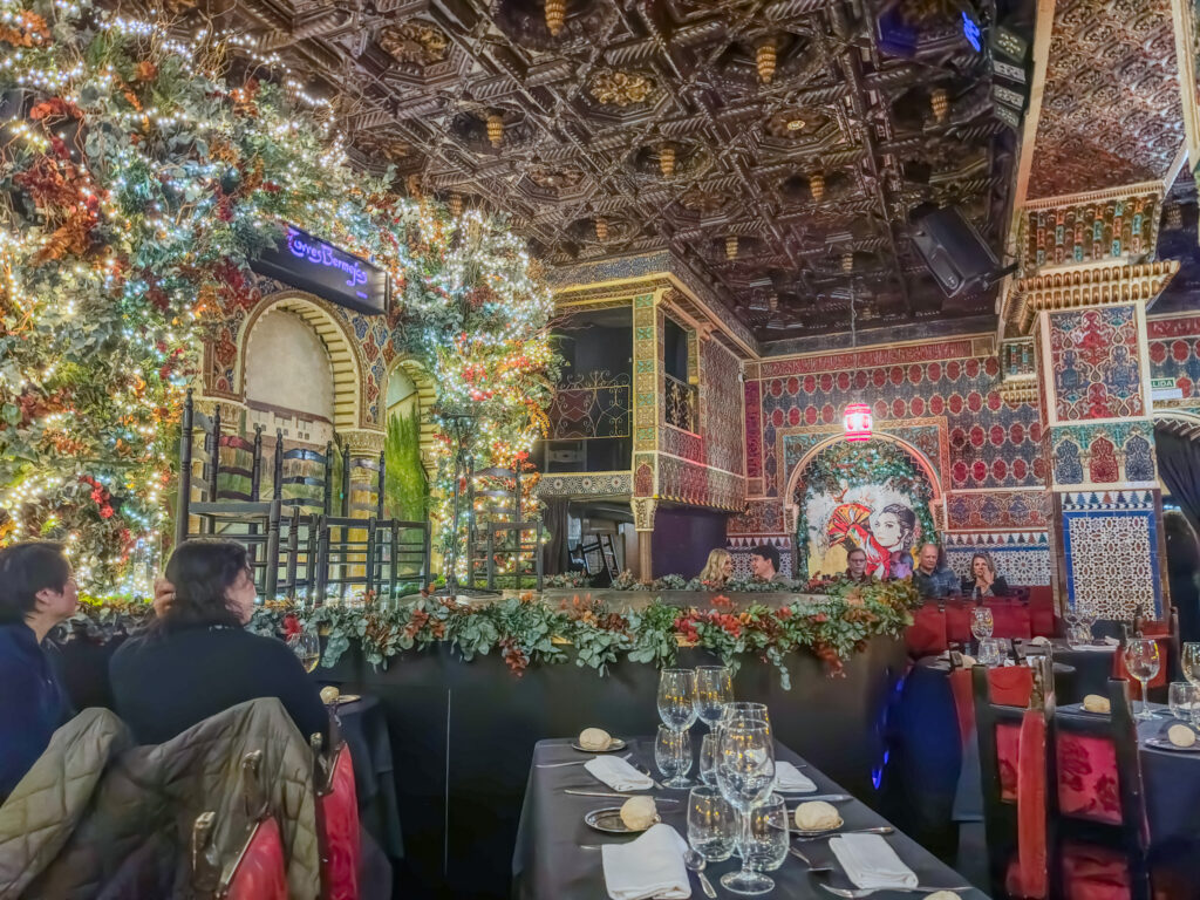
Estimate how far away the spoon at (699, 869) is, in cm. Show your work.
Opposite edges: (686, 849), (717, 896)
True size parallel to the image plane ≈ 11.0 cm
Size in the image = √((717 - 686)² + (896 - 849)²) = 56 px
Focal length ≈ 770 px
Depth = focal length × true size / size in the image = 770 × 11.0 / 56 = 151.2 cm
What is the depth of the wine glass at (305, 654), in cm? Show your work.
Opposite edges: (307, 632), (307, 673)
True size parallel to the image plane ≈ 15.8 cm
Size in the image = 673 - 632 = 41 px
Depth = focal length × true size / size in the image = 770 × 15.8 / 41 = 296.7 cm
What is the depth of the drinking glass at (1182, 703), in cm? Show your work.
Opposite edges: (1184, 681), (1184, 720)
True size parallel to the image plane ≈ 15.0 cm
Size in the image = 720 - 681 = 39 px
Depth = focal length × true size / size in the image = 770 × 15.0 / 39 = 296.2 cm
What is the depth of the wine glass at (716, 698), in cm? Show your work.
Opposite edges: (712, 665), (714, 729)
True size parallel to the image plane ≈ 17.2 cm
Size in the image = √((714 - 712)² + (729 - 665)²) = 64 px
Depth = focal length × true size / size in the image = 770 × 17.2 / 64 = 206.9 cm
